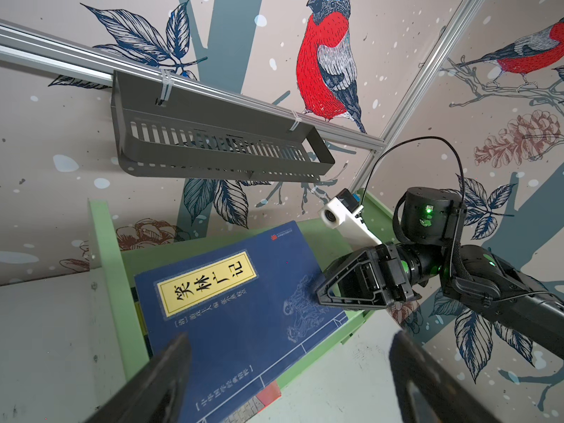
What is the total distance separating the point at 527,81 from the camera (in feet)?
1.840

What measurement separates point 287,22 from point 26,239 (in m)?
0.622

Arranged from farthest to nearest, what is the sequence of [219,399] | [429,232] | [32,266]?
[32,266] > [429,232] > [219,399]

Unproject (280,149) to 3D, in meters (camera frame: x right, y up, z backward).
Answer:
(-0.002, 0.135, -0.550)

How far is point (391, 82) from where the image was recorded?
0.704 metres

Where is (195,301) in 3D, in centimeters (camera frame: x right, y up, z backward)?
(-7.8, -7.6, -22.1)

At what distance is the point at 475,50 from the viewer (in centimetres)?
64.0

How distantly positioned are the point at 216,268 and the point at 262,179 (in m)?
0.235

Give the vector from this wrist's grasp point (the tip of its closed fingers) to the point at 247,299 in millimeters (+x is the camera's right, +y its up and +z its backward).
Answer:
(-36, -33, -147)

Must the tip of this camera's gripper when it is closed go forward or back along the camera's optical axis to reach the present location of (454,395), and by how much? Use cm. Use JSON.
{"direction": "back", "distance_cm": 3.2}

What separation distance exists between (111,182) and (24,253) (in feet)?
0.648

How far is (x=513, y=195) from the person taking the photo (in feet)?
1.944

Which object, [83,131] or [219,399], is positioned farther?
[83,131]

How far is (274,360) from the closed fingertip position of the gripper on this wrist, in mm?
151

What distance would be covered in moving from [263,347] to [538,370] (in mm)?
794

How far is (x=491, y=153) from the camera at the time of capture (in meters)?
0.622

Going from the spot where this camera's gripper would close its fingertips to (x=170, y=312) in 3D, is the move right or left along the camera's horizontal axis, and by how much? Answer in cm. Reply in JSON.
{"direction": "left", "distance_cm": 9.7}

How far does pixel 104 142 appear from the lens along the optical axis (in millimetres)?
424

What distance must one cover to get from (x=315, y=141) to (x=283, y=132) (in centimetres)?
8.3

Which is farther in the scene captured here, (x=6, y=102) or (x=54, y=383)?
(x=54, y=383)

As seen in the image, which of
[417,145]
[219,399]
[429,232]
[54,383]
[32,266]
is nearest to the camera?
[219,399]

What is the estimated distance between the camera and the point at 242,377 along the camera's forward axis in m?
0.207

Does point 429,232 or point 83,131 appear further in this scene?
point 83,131

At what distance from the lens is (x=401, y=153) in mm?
817

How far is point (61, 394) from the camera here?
386mm

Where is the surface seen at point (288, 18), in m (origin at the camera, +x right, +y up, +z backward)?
(0.014, 0.352, -0.457)

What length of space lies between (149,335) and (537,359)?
0.877 m
